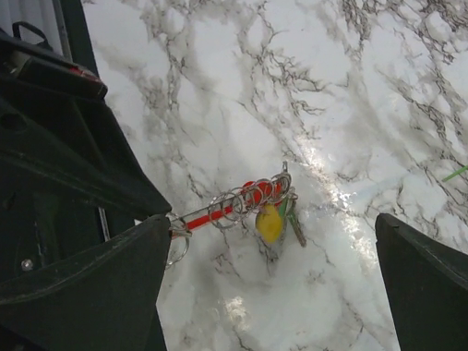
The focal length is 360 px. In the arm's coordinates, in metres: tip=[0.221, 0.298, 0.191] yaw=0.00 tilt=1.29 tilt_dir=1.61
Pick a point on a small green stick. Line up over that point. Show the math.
Small green stick: at (460, 171)
Where the gripper would land: (308, 281)
Offset right in the image ~ 0.139 m
Offset up in the image ~ 0.089 m
Image right, in the arm's axes = (cos(yaw), sin(yaw)) = (cos(0.00), sin(0.00)) = (1.000, 0.000)
Image up, in the arm's axes = (-sin(yaw), cos(yaw)) = (0.000, 1.000)
Move = offset right * image right + offset up * image up = 0.139 * (1.000, 0.000) + 0.089 * (0.000, 1.000) = (0.139, 0.089) m
Target = tip + move = (0.221, 0.298) + (0.139, 0.089) = (0.360, 0.387) m
Length of the move = sqrt(0.139**2 + 0.089**2) = 0.165 m
Lined up to begin with (within 0.02 m)? 0.165 >= 0.02, so no
